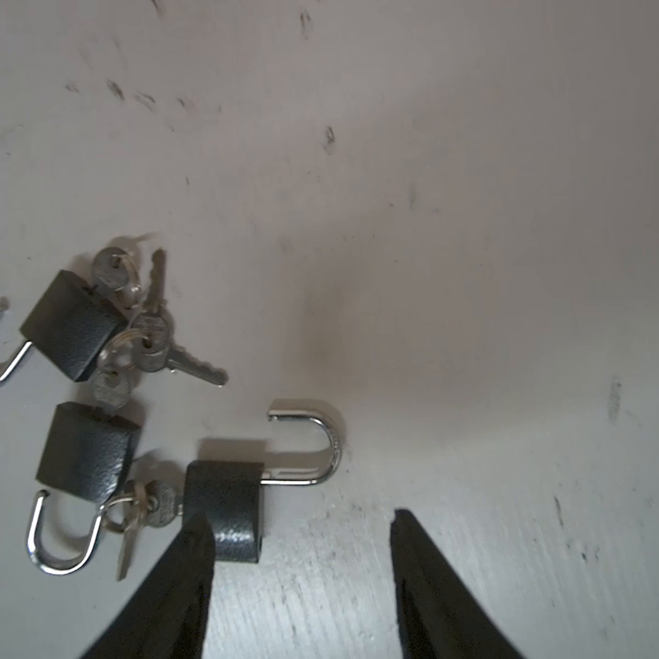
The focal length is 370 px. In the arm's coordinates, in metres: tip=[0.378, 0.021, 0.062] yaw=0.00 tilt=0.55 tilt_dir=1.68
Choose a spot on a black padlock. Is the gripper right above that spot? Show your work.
Black padlock: pixel (228, 502)
Going straight down, the gripper lands at: (306, 470)
Error right in the image ≈ -0.028 m
Error up in the image ≈ -0.009 m
Image right, in the arm's axes = (cos(yaw), sin(yaw)) = (cos(0.00), sin(0.00)) = (1.000, 0.000)
Image up, in the arm's axes = (-sin(yaw), cos(yaw)) = (0.000, 1.000)
Move = error right × image right + error up × image up = -0.028 × (1.000, 0.000) + (-0.009) × (0.000, 1.000) = (-0.028, -0.009) m
New position = tip + move = (0.378, 0.021) + (-0.028, -0.009) = (0.350, 0.012) m
Length of the move = √((-0.028)² + (-0.009)²) = 0.029 m
Lined up (within 0.02 m)? 0.029 ≥ 0.02, so no
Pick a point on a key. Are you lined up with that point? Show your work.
Key: pixel (159, 507)
Going straight down, the gripper lands at: (306, 470)
Error right in the image ≈ -0.057 m
Error up in the image ≈ -0.014 m
Image right, in the arm's axes = (cos(yaw), sin(yaw)) = (cos(0.00), sin(0.00)) = (1.000, 0.000)
Image up, in the arm's axes = (-sin(yaw), cos(yaw)) = (0.000, 1.000)
Move = error right × image right + error up × image up = -0.057 × (1.000, 0.000) + (-0.014) × (0.000, 1.000) = (-0.057, -0.014) m
New position = tip + move = (0.378, 0.021) + (-0.057, -0.014) = (0.321, 0.007) m
Length of the move = √((-0.057)² + (-0.014)²) = 0.059 m
Lined up (within 0.02 m)? 0.059 ≥ 0.02, so no
